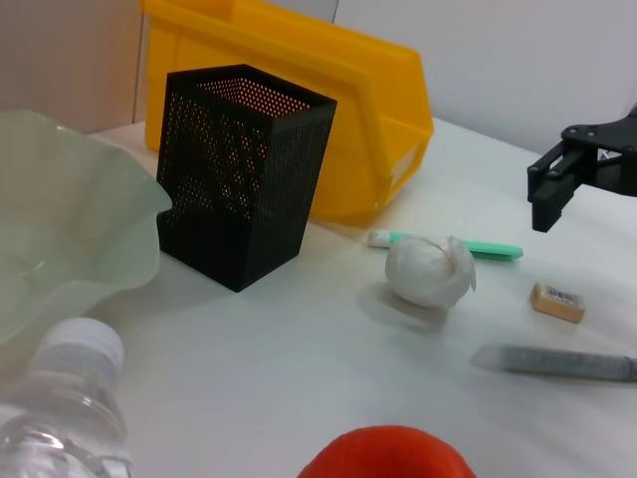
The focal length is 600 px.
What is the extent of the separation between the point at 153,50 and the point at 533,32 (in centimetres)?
52.0

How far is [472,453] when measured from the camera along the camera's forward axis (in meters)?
0.291

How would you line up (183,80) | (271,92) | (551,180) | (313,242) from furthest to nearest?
(313,242) → (271,92) → (183,80) → (551,180)

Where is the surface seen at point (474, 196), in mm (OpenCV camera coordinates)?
(158, -44, 594)

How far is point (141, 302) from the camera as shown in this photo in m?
0.334

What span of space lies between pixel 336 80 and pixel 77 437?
0.956 feet

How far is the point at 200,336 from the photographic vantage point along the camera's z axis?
0.320 m

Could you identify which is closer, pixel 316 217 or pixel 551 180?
pixel 551 180

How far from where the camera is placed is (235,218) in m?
0.342

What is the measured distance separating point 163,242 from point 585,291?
1.040 feet

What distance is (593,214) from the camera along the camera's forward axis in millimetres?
625

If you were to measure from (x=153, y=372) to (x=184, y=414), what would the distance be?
30 millimetres

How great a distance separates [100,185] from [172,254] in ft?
0.195

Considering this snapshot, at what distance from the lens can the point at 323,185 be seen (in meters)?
0.454

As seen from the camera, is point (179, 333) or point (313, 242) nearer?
point (179, 333)

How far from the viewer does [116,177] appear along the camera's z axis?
34.7 centimetres

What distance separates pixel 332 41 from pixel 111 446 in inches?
16.51

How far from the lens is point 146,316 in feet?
1.065

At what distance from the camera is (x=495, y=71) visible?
80.7 centimetres

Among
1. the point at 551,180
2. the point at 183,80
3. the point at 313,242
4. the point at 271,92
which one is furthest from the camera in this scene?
the point at 313,242

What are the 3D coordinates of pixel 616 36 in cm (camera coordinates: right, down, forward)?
(37.0, -25.0, 74.4)

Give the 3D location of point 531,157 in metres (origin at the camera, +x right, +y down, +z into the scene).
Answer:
(0.273, -0.104, 0.757)

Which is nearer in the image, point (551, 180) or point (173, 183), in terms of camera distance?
point (551, 180)
